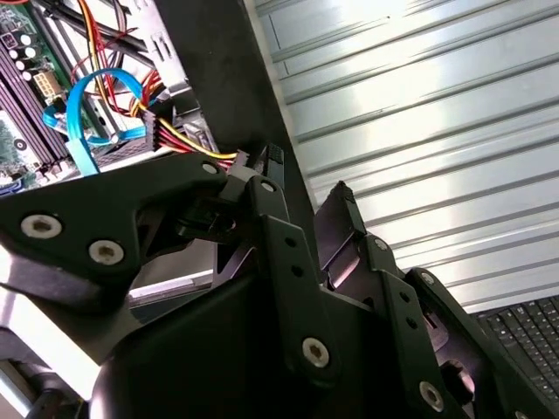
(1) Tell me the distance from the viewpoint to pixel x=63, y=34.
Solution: 29.6 centimetres.
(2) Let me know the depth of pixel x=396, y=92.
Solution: 32.3 centimetres.
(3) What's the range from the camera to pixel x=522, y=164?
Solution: 35.5 centimetres.
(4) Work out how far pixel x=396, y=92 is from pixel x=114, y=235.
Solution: 31.2 centimetres.
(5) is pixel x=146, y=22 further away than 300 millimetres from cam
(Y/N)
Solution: N.
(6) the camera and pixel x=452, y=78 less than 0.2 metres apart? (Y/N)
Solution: N.
